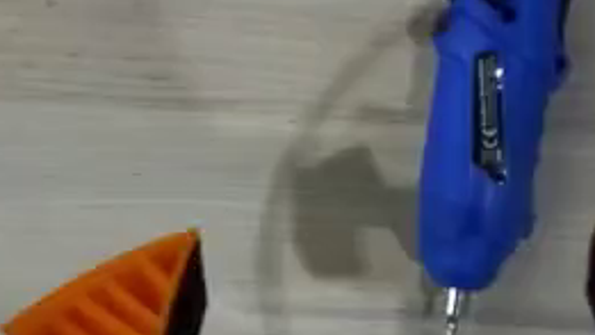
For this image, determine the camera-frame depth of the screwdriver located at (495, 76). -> 0.313 metres
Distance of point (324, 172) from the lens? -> 0.368 metres
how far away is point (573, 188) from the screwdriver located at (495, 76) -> 0.075 metres
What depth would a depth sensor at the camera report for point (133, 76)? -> 0.376 metres
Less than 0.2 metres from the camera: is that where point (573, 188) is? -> no
